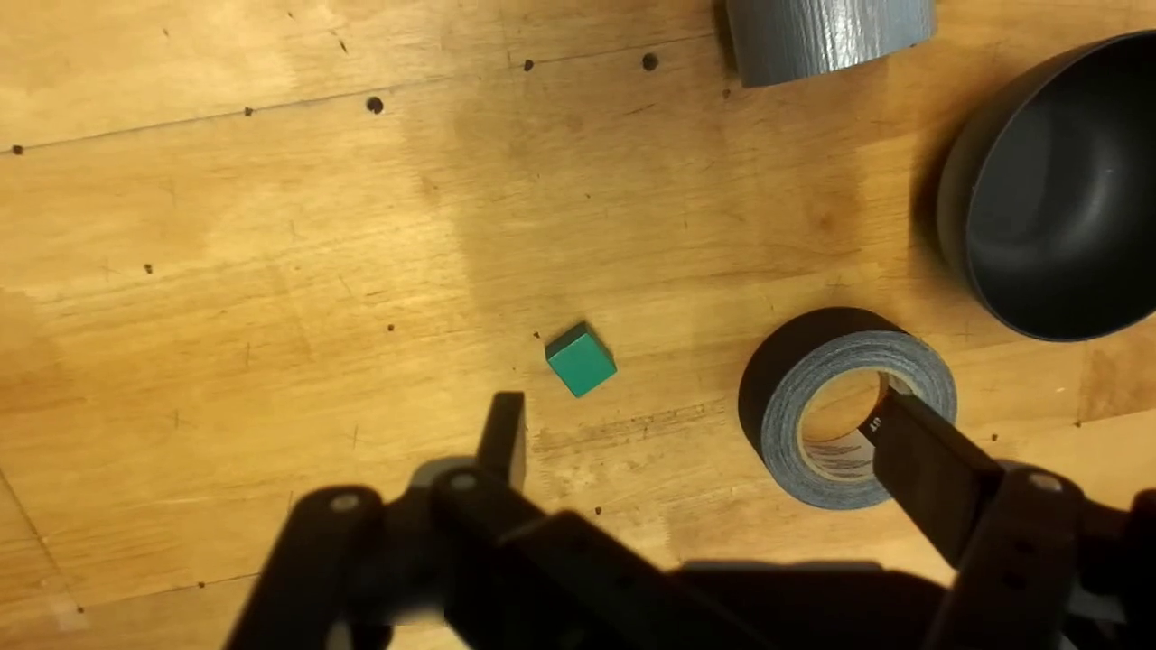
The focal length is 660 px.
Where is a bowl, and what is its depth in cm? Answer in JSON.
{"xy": [1048, 218], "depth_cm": 43.1}
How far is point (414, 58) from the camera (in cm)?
36.9
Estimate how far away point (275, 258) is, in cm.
39.9
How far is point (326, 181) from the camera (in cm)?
38.7
